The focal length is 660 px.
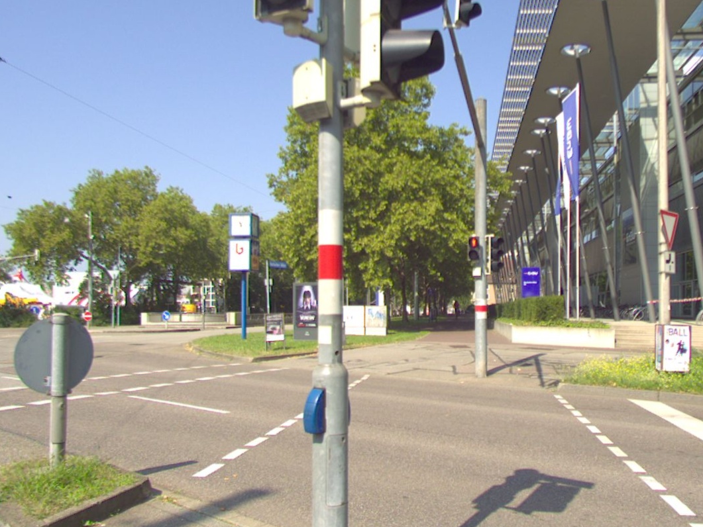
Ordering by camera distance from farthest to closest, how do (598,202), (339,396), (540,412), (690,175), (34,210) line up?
1. (34,210)
2. (598,202)
3. (690,175)
4. (339,396)
5. (540,412)

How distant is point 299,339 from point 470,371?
12.5 meters

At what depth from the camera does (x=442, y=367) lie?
1780cm

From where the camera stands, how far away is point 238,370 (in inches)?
716

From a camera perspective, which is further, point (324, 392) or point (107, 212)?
point (107, 212)

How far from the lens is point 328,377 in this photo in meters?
16.2

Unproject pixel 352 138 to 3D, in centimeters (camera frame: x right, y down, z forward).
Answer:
(1, -51, 279)

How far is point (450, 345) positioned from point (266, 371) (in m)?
11.2

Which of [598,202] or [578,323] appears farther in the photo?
[598,202]

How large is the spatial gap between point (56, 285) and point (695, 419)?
233ft

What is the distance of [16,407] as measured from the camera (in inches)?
420

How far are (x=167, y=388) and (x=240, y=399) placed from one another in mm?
2562

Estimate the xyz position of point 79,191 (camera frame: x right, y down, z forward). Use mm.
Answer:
(-29675, -7607, 76462)

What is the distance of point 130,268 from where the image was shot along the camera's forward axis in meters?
78.7

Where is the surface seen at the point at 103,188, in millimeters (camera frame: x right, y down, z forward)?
(-27122, -7961, 76551)

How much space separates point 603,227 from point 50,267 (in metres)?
55.2

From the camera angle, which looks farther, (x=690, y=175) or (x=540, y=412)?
(x=690, y=175)

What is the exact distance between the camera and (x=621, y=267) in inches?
2130

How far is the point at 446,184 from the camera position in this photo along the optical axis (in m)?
38.8

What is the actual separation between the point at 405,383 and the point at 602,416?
5677 mm

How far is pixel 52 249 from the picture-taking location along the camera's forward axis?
68398 millimetres

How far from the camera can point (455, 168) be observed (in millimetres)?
40630

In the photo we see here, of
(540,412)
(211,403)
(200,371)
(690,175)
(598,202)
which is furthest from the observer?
(598,202)
